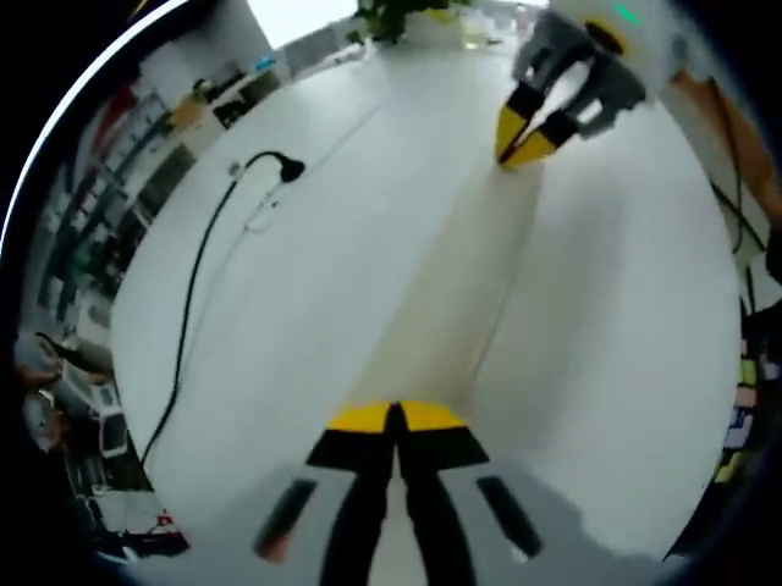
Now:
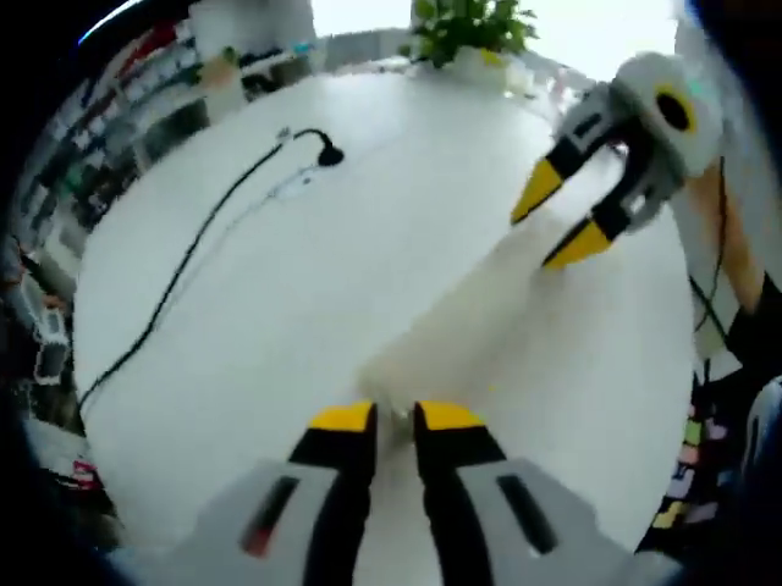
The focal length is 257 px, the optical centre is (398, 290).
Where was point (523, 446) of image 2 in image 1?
[538, 443]
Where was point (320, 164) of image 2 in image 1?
[284, 181]
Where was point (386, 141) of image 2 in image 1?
[348, 133]
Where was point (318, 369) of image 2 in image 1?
[311, 391]
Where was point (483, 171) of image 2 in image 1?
[453, 133]
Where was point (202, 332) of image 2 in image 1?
[215, 375]
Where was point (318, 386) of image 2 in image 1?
[314, 408]
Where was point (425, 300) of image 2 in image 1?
[405, 298]
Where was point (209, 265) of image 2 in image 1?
[209, 310]
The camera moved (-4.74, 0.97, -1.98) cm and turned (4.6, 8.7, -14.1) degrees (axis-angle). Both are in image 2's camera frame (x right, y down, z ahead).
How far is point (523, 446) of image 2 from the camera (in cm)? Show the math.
Same point in image 1: (538, 443)
Lens distortion: too large to triangulate
Estimated depth ≈ 14.1 cm
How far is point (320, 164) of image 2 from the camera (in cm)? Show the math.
Same point in image 1: (284, 181)
Lens distortion: too large to triangulate
Estimated depth ≈ 29.0 cm
